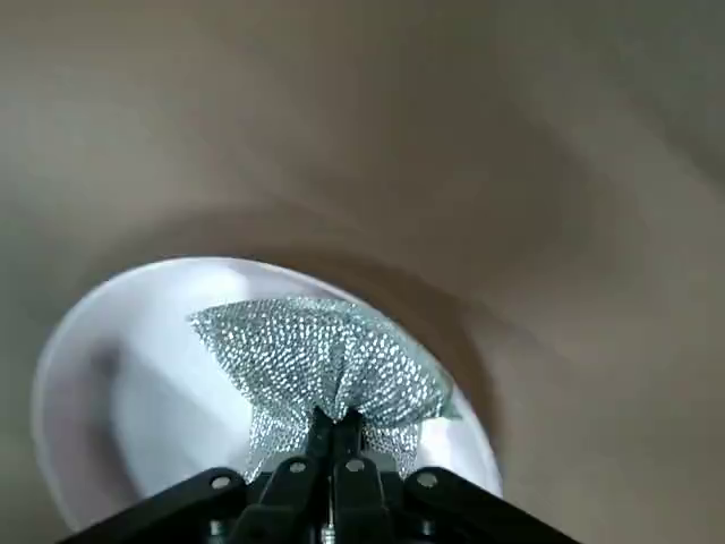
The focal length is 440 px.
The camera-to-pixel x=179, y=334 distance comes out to 166 mm.
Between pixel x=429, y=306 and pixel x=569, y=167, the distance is 60 mm.
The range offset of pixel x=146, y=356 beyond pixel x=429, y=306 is 23 mm.
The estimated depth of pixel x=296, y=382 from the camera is 148 mm.
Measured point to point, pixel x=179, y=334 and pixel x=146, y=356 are 19 mm apart.
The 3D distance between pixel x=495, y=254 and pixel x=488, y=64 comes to 56 mm.
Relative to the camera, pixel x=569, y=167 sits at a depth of 127 mm.
